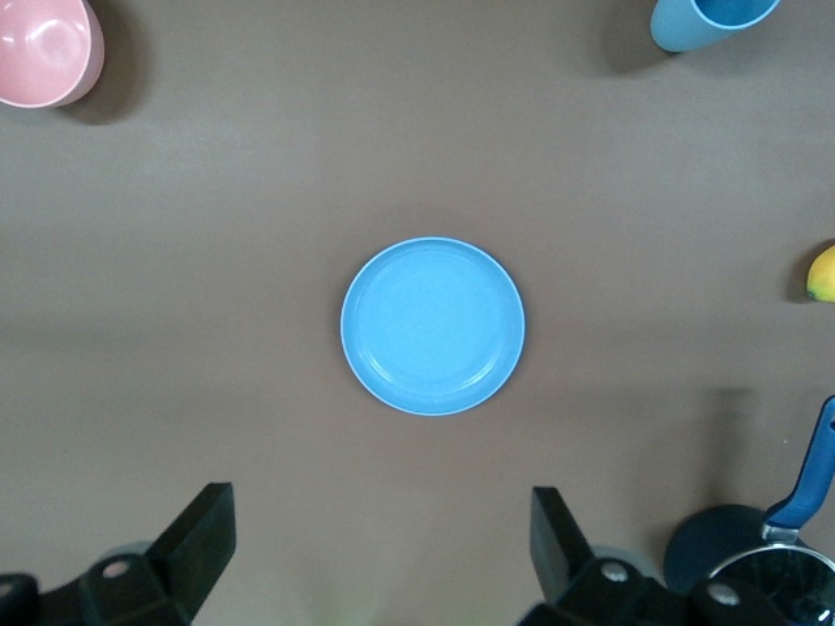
If I want the fingers aimed exactly at the blue plate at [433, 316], how do I shift them without going forward?
A. 1.1 inches to the left, 0.5 inches up
B. 1.1 inches to the right, 0.5 inches up
Answer: B
Where along the depth axis is the blue plate, counting from the camera?
A. 22.1 inches
B. 47.1 inches
C. 100.3 inches
Answer: A
